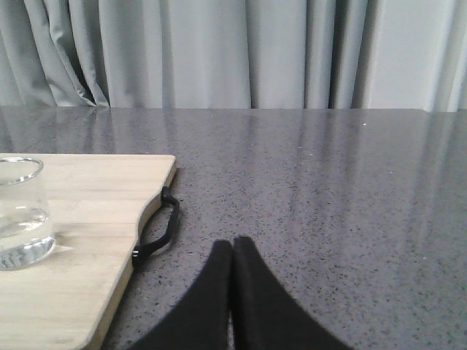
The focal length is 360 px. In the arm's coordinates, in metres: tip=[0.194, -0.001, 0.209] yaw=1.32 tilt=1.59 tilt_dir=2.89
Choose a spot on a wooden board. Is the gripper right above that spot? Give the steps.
Wooden board: at (59, 302)
Spot straight below the gripper: below the picture
Offset right in the picture ≈ -0.107 m
Offset up in the picture ≈ 0.074 m
Picture right, in the arm's axes = (cos(yaw), sin(yaw)) = (cos(1.32), sin(1.32)) = (0.248, 0.969)
Picture up, in the arm's axes = (-sin(yaw), cos(yaw)) = (-0.969, 0.248)
Move = offset right × picture right + offset up × picture up = -0.107 × (0.248, 0.969) + 0.074 × (-0.969, 0.248) = (-0.098, -0.085) m
Target = tip + move = (0.194, -0.001) + (-0.098, -0.085) = (0.096, -0.086) m
Distance to move = √((-0.098)² + (-0.085)²) = 0.130 m
Lined up (within 0.02 m)? 0.130 ≥ 0.02, so no
